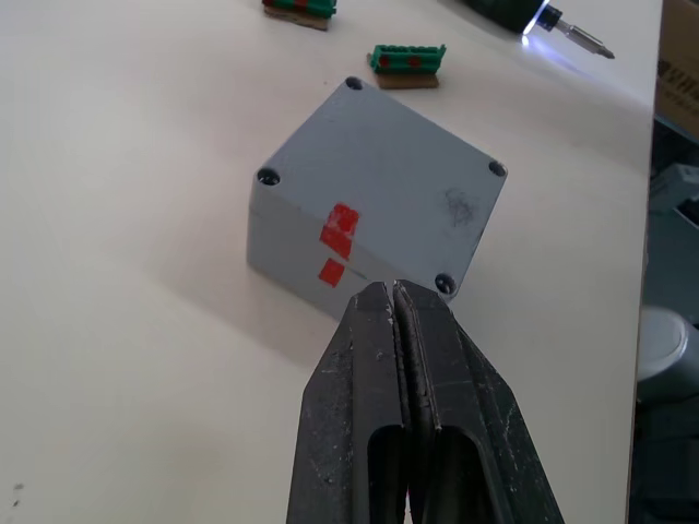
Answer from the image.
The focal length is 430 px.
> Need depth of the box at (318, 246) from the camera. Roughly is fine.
0.15 m
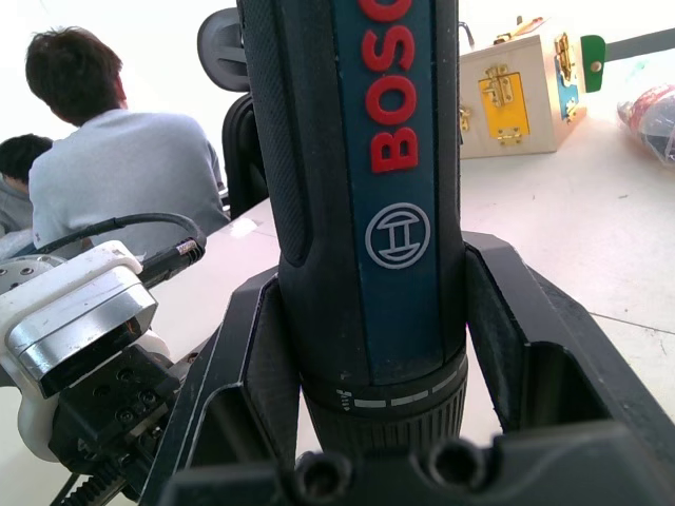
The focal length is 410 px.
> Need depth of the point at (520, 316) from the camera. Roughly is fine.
0.06 m
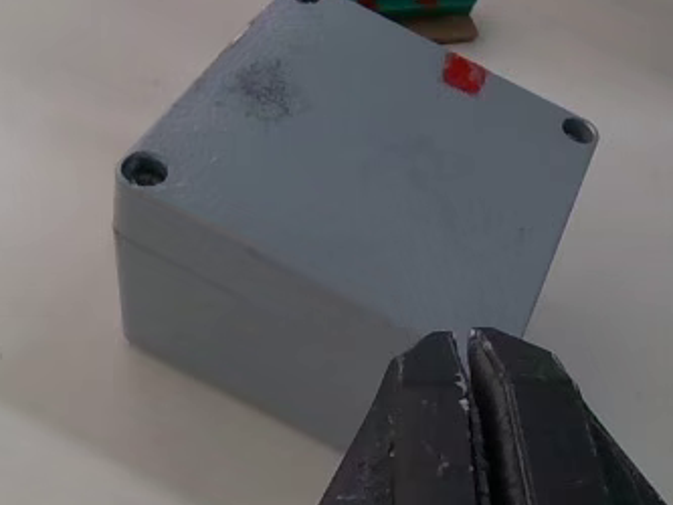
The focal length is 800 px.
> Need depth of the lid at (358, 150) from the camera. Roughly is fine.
0.16 m
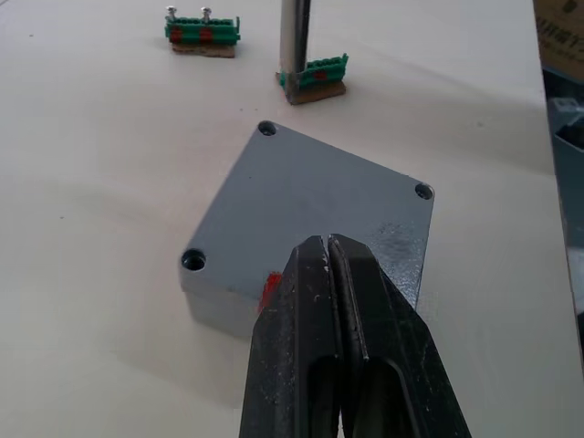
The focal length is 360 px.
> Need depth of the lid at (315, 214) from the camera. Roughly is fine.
0.13 m
